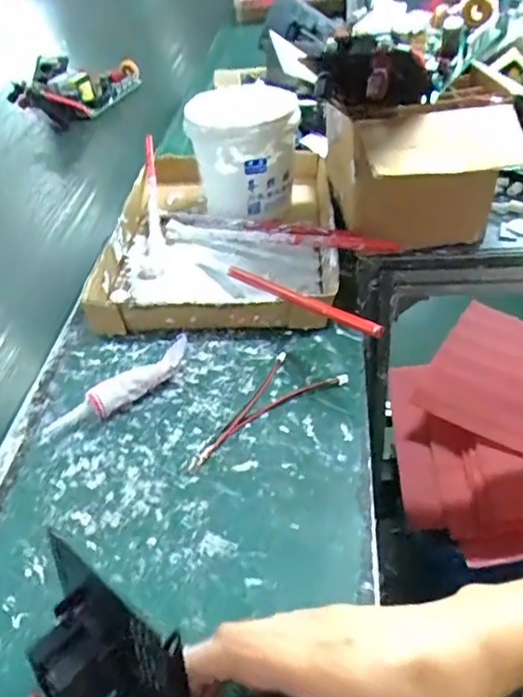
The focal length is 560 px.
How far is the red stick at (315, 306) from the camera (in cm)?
47.5
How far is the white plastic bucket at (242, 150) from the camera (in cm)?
64.2
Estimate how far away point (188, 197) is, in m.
0.61
